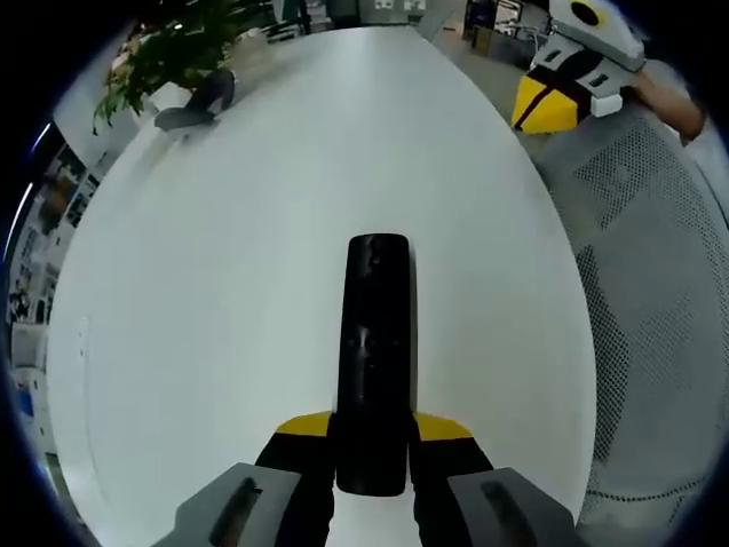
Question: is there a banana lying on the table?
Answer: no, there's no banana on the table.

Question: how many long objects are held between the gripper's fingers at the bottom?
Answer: there is one.

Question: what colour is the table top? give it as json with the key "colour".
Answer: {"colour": "white"}

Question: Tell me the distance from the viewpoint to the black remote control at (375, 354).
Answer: 0.112 meters

